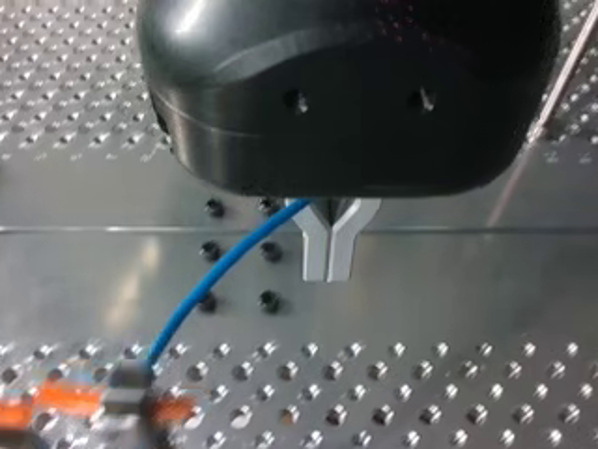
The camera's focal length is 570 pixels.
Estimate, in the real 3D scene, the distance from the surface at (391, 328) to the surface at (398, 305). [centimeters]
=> 1.3
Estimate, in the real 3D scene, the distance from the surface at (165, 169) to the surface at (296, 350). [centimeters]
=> 13.6
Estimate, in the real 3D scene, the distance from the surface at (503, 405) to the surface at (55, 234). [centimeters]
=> 23.2
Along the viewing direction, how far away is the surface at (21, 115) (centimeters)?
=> 35.1
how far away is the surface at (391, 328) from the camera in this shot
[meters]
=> 0.267
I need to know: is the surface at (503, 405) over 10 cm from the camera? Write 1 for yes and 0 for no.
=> 1
